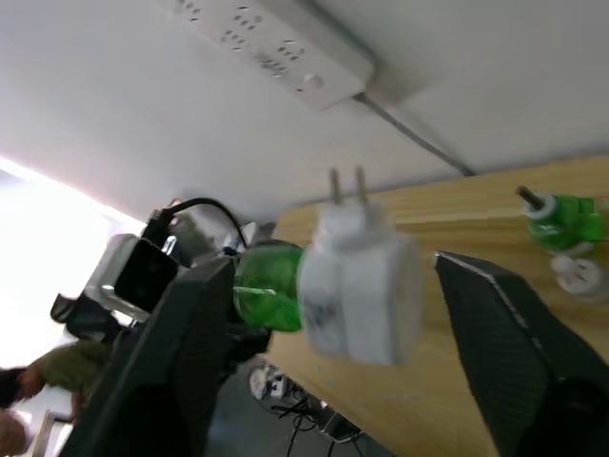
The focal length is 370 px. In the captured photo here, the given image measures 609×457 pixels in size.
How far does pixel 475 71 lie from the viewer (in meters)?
0.320

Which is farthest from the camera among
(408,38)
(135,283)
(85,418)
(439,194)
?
(439,194)

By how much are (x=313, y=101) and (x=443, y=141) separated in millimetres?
159

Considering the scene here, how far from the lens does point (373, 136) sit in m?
0.473

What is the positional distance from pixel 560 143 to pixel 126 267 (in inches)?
15.81

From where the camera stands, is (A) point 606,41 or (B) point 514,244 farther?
(B) point 514,244

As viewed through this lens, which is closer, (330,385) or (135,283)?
(135,283)

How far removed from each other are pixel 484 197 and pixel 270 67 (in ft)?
0.836

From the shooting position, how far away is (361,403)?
1.311 ft

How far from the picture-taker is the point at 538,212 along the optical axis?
0.291 m

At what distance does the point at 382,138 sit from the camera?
18.55 inches

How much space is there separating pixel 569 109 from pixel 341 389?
36.7 cm

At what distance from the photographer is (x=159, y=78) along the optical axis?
534mm

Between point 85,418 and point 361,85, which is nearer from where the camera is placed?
point 85,418

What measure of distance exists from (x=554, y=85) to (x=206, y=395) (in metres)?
0.357

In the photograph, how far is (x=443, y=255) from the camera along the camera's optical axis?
97mm

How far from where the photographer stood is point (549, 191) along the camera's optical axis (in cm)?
32.5

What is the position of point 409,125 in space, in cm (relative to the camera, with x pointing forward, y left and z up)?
(42.6, -12.0, 11.8)

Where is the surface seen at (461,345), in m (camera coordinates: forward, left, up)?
(0.089, -0.038, -0.028)

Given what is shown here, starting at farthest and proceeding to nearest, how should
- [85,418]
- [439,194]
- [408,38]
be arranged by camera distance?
[439,194], [408,38], [85,418]

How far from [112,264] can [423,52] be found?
29.9cm

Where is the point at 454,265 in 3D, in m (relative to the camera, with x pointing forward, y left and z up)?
(0.094, -0.038, -0.009)

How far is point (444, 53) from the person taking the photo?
12.35 inches
